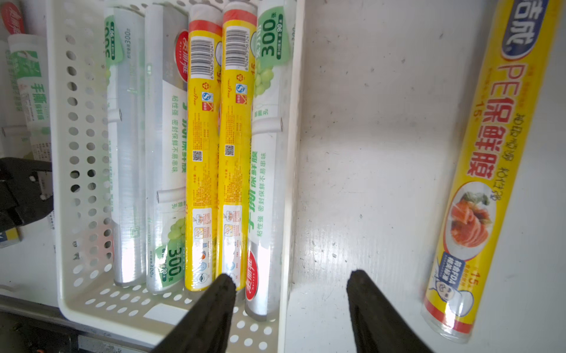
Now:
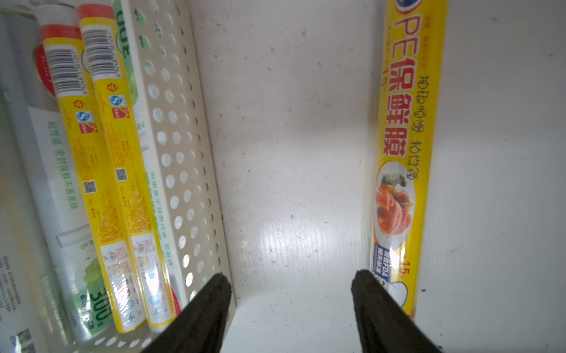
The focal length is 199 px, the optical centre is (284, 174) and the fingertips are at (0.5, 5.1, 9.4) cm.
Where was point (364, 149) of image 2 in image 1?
[440, 168]
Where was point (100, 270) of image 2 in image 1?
[184, 230]
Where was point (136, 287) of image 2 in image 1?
[210, 252]
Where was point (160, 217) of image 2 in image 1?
[260, 192]
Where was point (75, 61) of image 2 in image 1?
[211, 51]
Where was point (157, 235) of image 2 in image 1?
[249, 208]
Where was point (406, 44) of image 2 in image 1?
[508, 85]
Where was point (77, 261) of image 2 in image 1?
[167, 217]
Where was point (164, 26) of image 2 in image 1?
[297, 36]
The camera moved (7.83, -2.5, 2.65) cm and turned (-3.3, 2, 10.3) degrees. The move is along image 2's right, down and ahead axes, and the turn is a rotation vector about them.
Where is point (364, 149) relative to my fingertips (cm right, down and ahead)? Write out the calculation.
Same point in image 1: (440, 168)
Lens distortion: small
Without the rotation = (440, 168) rotated by (3.3, -2, -10.3) degrees = (426, 130)
Disparity in x = 426 - 364 = 62 px
Pixels from centre = 426 - 284 = 142 px
Depth = (focal length * move right - pixels from centre * move ahead) / disparity = (199 * 7.83 - 142 * 2.65) / 62 = (1558.17 - 376.3) / 62 = 1181.87 / 62 = 19.1 cm
Right of the camera: about 7.6 cm
Down from the camera: about -2.2 cm
From the fingertips = (right, down, depth) - fingertips = (7.6, -2.2, 19.1) - (0.5, 5.1, 9.4) = (7.1, -7.3, 9.7) cm
Between the fingers? no
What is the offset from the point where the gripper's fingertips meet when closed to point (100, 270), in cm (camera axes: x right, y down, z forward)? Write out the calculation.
Same point in image 1: (184, 230)
Lens distortion: small
Without the rotation = (184, 230) rotated by (3.3, -2, -10.3) degrees = (188, 236)
Disparity in x = 188 - 100 = 88 px
Pixels from centre = 188 - 284 = -96 px
Depth = (focal length * move right - pixels from centre * move ahead) / disparity = (199 * 7.83 - (-96) * 2.65) / 88 = (1558.17 - (-254.4)) / 88 = 1812.57 / 88 = 20.6 cm
Right of the camera: about -19.1 cm
Down from the camera: about 9.3 cm
From the fingertips = (right, down, depth) - fingertips = (-19.1, 9.3, 20.6) - (0.5, 5.1, 9.4) = (-19.6, 4.2, 11.2) cm
Between the fingers? no
